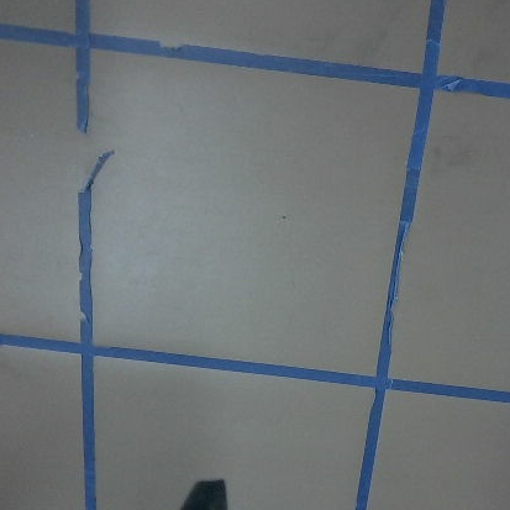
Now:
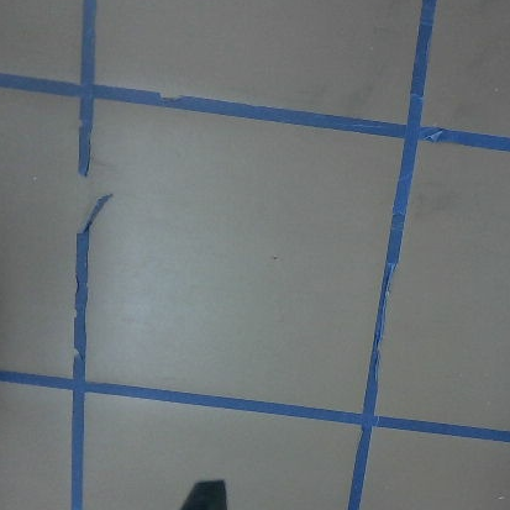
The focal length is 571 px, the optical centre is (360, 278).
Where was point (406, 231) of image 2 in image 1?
[421, 188]
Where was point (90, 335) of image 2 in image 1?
[96, 298]
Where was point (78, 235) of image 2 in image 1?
[80, 194]
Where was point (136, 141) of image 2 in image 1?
[136, 94]
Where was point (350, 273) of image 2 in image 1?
[362, 232]
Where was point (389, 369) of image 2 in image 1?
[403, 332]
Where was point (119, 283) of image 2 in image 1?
[123, 244]
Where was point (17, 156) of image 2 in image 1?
[13, 112]
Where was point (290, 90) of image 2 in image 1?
[298, 37]
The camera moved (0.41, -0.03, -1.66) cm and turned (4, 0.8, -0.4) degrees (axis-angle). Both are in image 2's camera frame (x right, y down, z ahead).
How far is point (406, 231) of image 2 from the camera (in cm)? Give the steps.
In image 1: (421, 188)
Lens distortion: small
Without the rotation = (421, 188) rotated by (-4, -0.8, 0.4) degrees = (413, 229)
Disparity in x = 413 − 406 = 7 px, too small to triangulate
Depth ≈ 44.9 cm
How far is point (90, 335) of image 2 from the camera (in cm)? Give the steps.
In image 1: (96, 298)
Lens distortion: small
Without the rotation = (96, 298) rotated by (-4, -0.8, 0.4) degrees = (85, 336)
Disparity in x = 85 − 90 = -5 px, too small to triangulate
Depth ≈ 47.1 cm
